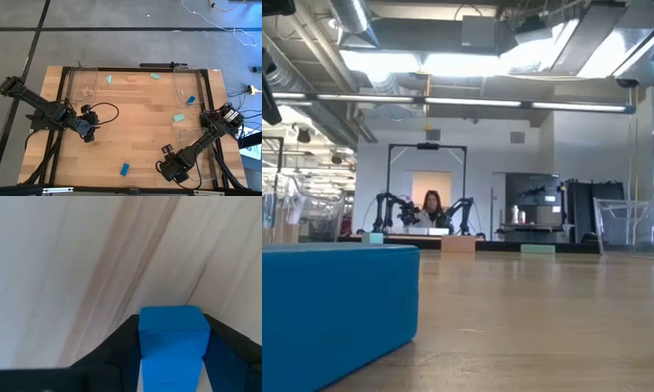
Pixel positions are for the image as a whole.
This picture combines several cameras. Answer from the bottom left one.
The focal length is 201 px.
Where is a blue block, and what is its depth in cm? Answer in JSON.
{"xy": [173, 347], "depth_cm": 8.6}
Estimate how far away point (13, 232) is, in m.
0.09
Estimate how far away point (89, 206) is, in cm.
8.7
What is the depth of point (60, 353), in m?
0.11
